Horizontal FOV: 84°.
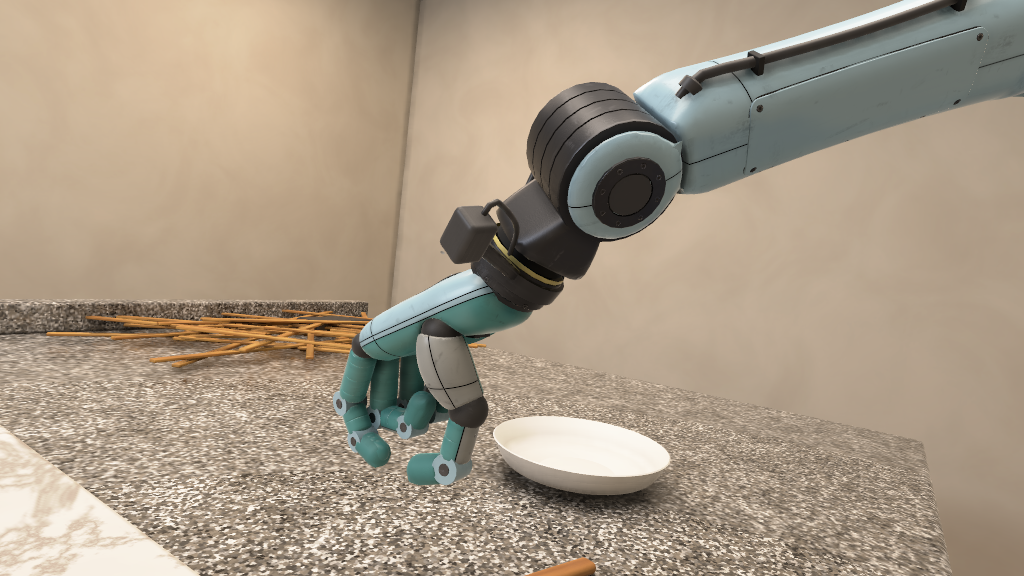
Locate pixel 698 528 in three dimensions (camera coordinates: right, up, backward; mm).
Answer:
(233, -300, -711)

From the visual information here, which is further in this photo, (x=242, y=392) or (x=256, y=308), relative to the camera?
(x=256, y=308)

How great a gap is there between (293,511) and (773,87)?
62.5cm

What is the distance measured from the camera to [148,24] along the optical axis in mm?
2183

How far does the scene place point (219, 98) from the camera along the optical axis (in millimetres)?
2436

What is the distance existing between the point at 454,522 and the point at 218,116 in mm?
2369

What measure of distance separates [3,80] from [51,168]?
295mm

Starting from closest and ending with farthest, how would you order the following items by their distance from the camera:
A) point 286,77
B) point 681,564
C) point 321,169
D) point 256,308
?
point 681,564
point 256,308
point 286,77
point 321,169

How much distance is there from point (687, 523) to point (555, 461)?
0.222m

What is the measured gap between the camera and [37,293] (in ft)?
6.548

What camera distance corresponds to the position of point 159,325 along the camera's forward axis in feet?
4.865

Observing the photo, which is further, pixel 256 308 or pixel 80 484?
pixel 256 308

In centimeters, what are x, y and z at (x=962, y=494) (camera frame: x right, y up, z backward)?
(150.5, -69.0, -190.4)

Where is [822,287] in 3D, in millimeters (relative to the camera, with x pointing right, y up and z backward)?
(1168, 2, -2144)

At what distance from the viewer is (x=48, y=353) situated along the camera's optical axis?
1.231 meters

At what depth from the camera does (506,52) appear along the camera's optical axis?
9.744 feet

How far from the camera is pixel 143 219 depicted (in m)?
2.247

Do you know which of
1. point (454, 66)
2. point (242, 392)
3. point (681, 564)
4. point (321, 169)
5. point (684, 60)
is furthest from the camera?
point (454, 66)

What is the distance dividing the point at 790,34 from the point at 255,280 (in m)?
2.518

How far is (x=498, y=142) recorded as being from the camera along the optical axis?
2.987 meters

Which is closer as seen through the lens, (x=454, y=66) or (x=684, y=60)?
(x=684, y=60)

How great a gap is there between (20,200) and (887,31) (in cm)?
247.1

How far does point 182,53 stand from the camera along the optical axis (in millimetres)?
2294
